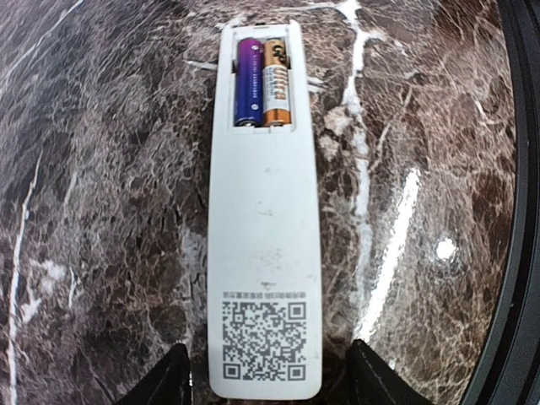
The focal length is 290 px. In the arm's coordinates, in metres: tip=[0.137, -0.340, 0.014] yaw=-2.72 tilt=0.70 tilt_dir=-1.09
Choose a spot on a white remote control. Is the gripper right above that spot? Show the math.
White remote control: pixel (265, 303)
Going straight down, the gripper lands at: (269, 357)
Gap right in the picture ≈ 0.000 m
Gap up in the picture ≈ 0.021 m
Picture right, in the arm's axes = (cos(yaw), sin(yaw)) = (cos(-2.72), sin(-2.72)) = (-0.912, -0.409)
Picture up, in the arm's axes = (-sin(yaw), cos(yaw)) = (0.409, -0.912)
Move = gap right × picture right + gap up × picture up = 0.000 × (-0.912, -0.409) + 0.021 × (0.409, -0.912) = (0.009, -0.019) m
Goal = tip + move = (0.137, -0.340) + (0.009, -0.019) = (0.146, -0.359) m
Distance to move = √(0.009² + (-0.019)²) = 0.021 m
Lined up (within 0.02 m)? 0.021 ≥ 0.02, so no
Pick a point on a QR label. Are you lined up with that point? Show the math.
QR label: pixel (265, 333)
Going straight down, the gripper lands at: (269, 357)
Gap right in the picture ≈ 0.000 m
Gap up in the picture ≈ 0.011 m
Picture right, in the arm's axes = (cos(yaw), sin(yaw)) = (cos(-2.72), sin(-2.72)) = (-0.912, -0.409)
Picture up, in the arm's axes = (-sin(yaw), cos(yaw)) = (0.409, -0.912)
Move = gap right × picture right + gap up × picture up = 0.000 × (-0.912, -0.409) + 0.011 × (0.409, -0.912) = (0.004, -0.010) m
Goal = tip + move = (0.137, -0.340) + (0.004, -0.010) = (0.141, -0.350) m
Distance to move = √(0.004² + (-0.010)²) = 0.011 m
Lined up (within 0.02 m)? 0.011 < 0.02, so yes
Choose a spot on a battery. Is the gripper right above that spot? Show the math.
Battery: pixel (248, 103)
Going straight down, the gripper lands at: (269, 357)
Gap right in the picture ≈ -0.006 m
Gap up in the picture ≈ 0.090 m
Picture right, in the arm's axes = (cos(yaw), sin(yaw)) = (cos(-2.72), sin(-2.72)) = (-0.912, -0.409)
Picture up, in the arm's axes = (-sin(yaw), cos(yaw)) = (0.409, -0.912)
Move = gap right × picture right + gap up × picture up = -0.006 × (-0.912, -0.409) + 0.090 × (0.409, -0.912) = (0.042, -0.080) m
Goal = tip + move = (0.137, -0.340) + (0.042, -0.080) = (0.179, -0.420) m
Distance to move = √(0.042² + (-0.080)²) = 0.090 m
Lined up (within 0.02 m)? 0.090 ≥ 0.02, so no
